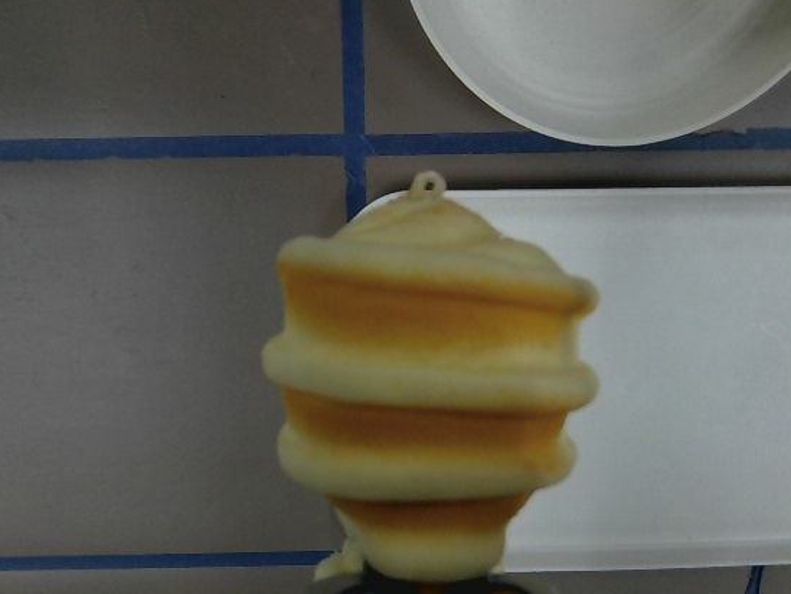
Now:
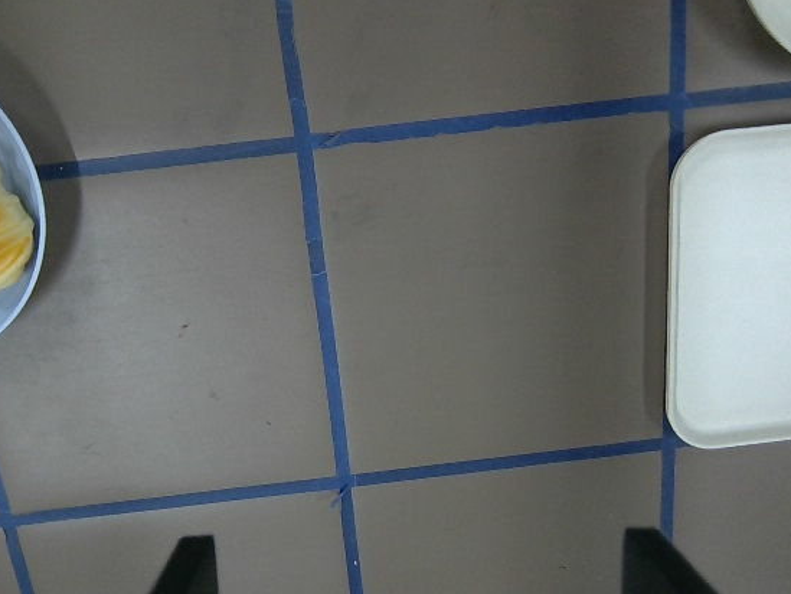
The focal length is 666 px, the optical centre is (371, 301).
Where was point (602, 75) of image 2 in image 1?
[253, 102]
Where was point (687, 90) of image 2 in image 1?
[368, 132]
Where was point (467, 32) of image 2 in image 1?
[64, 28]
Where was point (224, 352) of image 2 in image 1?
out of view
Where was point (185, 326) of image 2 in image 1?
out of view
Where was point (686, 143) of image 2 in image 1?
[369, 198]
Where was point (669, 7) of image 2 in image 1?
[340, 19]
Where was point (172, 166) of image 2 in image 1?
out of view
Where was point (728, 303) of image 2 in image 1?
hidden
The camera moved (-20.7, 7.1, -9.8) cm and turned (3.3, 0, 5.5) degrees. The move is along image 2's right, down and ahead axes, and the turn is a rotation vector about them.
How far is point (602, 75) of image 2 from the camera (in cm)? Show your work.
Same point in image 1: (253, 102)
Lens distortion: small
With the camera's turn undone = (253, 102) rotated by (-3.3, 0, -5.5) degrees = (238, 155)
Shift in x = 238 - 602 = -364 px
Pixels from centre = 238 - 371 = -133 px
Depth = (focal length · move right - pixels from centre · move ahead) / shift = (666 · (-20.7) - (-133) · (-9.8)) / (-364) = (-13786.2 - 1303.4) / (-364) = -15089.6 / (-364) = 41.5 cm
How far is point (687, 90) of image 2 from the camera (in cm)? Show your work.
Same point in image 1: (368, 132)
Lens distortion: small
With the camera's turn undone = (368, 132) rotated by (-3.3, 0, -5.5) degrees = (354, 173)
Shift in x = 354 - 687 = -333 px
Pixels from centre = 354 - 371 = -17 px
Depth = (focal length · move right - pixels from centre · move ahead) / shift = (666 · (-20.7) - (-17) · (-9.8)) / (-333) = (-13786.2 - 166.6) / (-333) = -13952.8 / (-333) = 41.9 cm
